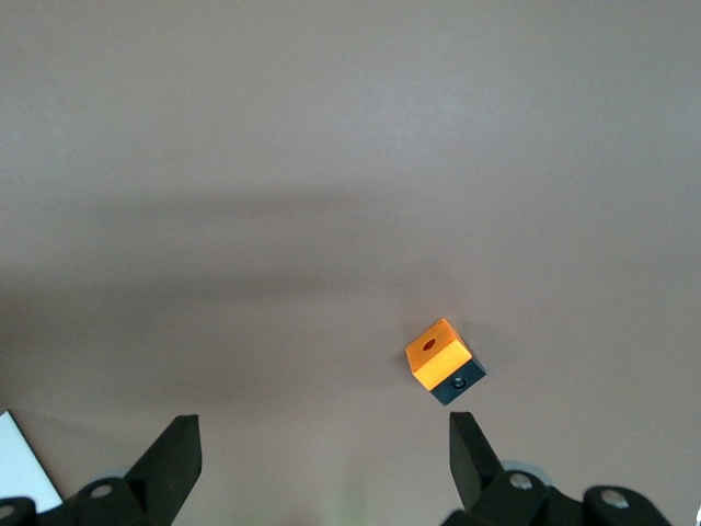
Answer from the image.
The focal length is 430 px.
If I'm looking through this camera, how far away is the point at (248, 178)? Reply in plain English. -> The depth is 544 millimetres.
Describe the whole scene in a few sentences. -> A small block, part orange and part dark, rests on a plain grey surface. Two black gripper fingers reach in from the bottom edge, and a pale, flat-looking object is partly visible in the lower left corner. Soft shadows fall across the left side of the surface.
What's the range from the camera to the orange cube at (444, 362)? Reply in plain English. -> Looks like 534 millimetres.
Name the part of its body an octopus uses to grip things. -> An octopus grips things with the suckers on its arms.
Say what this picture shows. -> It shows a small orange and dark block on a plain grey surface, with a black gripper's fingers at the bottom of the view.
